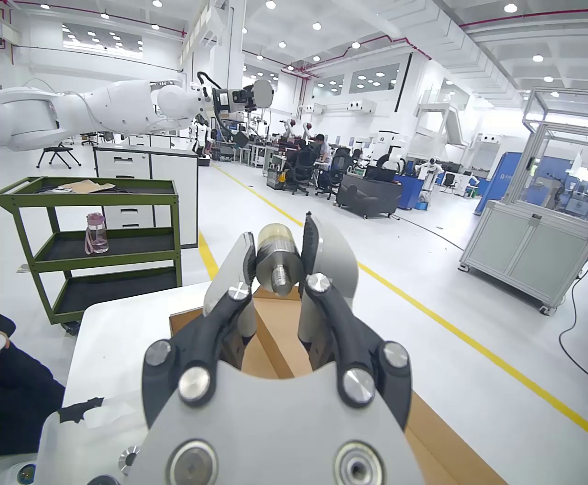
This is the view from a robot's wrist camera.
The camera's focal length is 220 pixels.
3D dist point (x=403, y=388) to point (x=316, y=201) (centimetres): 396
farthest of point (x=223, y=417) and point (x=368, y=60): point (x=368, y=60)
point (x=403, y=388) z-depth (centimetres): 6
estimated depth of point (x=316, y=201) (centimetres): 394
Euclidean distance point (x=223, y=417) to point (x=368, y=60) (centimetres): 752
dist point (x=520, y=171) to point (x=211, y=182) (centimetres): 428
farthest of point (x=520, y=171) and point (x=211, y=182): point (x=211, y=182)
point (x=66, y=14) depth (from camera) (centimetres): 445
